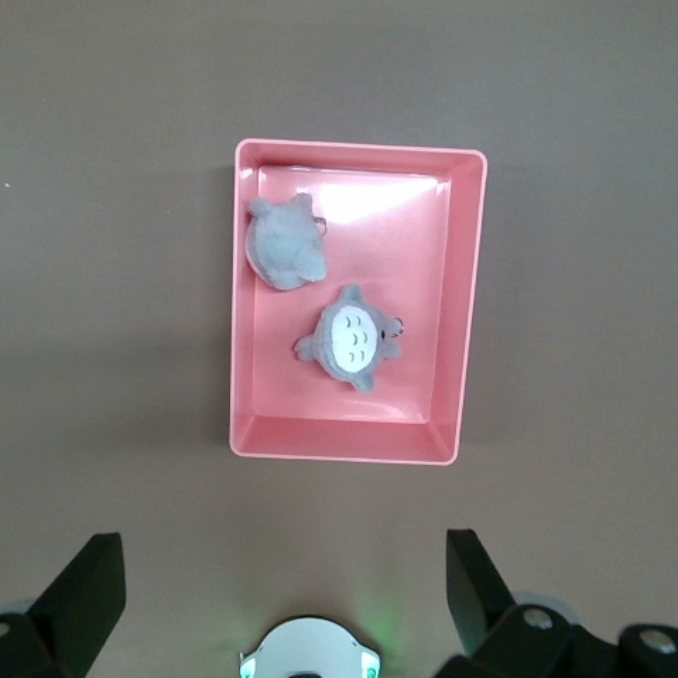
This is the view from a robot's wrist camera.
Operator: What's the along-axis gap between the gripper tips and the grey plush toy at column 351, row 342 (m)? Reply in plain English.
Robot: Along where the gripper points, the separation between its tips and the grey plush toy at column 351, row 342 is 0.421 m.
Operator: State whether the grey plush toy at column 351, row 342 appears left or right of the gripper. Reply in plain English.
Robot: To bring the tool in line with the grey plush toy at column 351, row 342, nudge it right.
